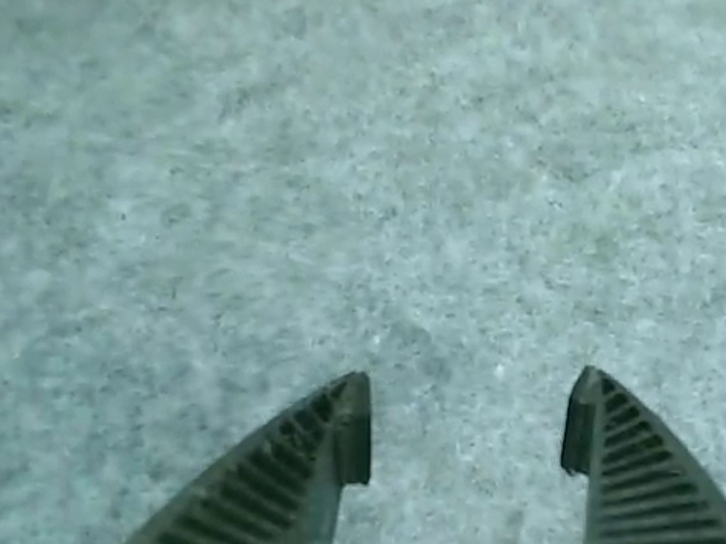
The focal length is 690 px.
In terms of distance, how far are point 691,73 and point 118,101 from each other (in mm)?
149

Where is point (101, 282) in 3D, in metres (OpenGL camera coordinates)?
(-0.060, -0.002, -0.164)

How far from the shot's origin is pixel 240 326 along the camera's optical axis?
161 mm

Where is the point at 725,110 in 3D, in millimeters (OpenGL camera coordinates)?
(96, 43, -175)

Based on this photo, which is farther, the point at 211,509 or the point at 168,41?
the point at 168,41

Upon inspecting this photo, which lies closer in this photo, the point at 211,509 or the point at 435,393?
the point at 211,509

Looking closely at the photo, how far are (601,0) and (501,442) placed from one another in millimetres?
122

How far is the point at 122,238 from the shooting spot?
167 mm

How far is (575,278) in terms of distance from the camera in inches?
6.45

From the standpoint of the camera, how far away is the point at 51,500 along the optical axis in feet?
0.501

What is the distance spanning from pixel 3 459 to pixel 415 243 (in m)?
0.101

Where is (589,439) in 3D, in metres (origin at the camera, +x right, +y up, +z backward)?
(0.037, -0.027, -0.110)

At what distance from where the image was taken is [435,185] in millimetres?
170

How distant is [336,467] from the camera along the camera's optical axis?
11.1 cm

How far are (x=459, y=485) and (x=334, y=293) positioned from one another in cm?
5.2

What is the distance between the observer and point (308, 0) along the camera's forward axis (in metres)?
0.183

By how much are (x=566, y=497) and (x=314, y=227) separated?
8.5 centimetres

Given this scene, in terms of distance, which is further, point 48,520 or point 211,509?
point 48,520

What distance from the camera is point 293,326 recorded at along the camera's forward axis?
16.1 centimetres

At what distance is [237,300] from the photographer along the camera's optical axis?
0.534ft
